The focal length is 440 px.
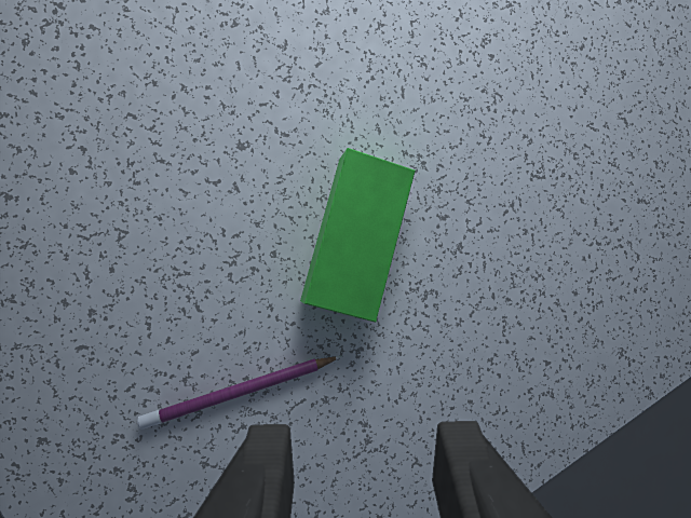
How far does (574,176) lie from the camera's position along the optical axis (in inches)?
13.38

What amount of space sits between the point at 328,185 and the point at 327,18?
0.116 meters

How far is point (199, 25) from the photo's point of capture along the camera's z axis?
28.9 centimetres

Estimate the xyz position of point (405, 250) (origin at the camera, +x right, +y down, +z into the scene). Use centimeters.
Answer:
(4.2, -0.6, 31.1)

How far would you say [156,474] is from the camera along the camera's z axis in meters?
0.275

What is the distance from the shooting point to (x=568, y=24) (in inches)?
13.51

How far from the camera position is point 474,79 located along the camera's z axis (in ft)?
1.070

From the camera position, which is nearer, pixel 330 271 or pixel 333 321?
pixel 330 271

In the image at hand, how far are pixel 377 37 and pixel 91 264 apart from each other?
24.5 cm

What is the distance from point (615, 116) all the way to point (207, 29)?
1.027 feet

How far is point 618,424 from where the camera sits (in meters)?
0.340

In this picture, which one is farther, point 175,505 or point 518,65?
point 518,65

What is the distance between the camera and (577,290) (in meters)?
0.337

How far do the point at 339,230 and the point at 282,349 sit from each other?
8.9cm

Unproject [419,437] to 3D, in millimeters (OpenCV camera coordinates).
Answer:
(52, 125, 309)

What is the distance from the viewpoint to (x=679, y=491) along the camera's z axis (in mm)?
1102
